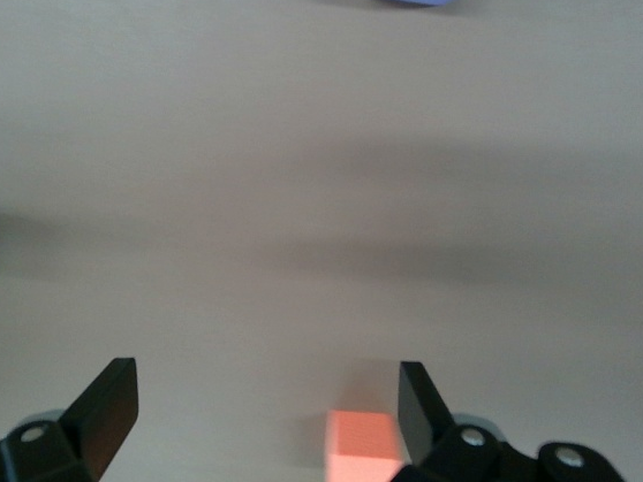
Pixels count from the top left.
tool tip to the orange block: 31.3 cm
